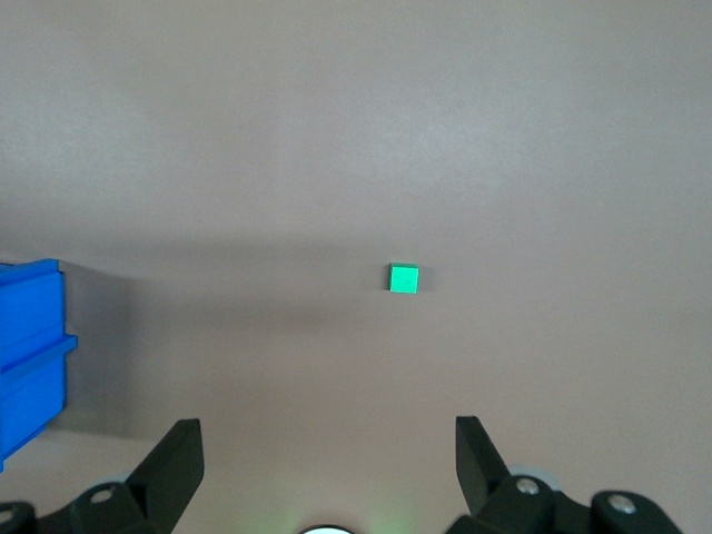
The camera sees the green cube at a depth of five hundred eighty-nine millimetres.
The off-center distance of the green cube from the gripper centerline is seventy-seven millimetres to the right.
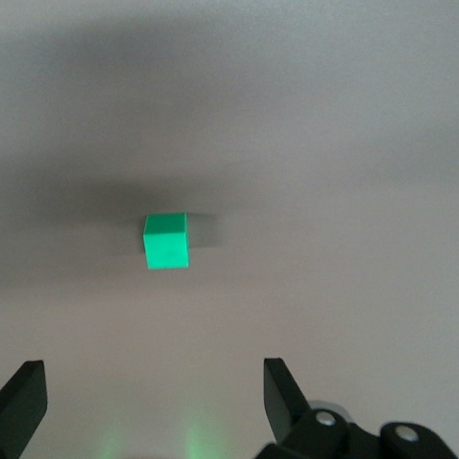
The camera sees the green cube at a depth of three hundred eleven millimetres.
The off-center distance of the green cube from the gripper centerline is one millimetre to the right.
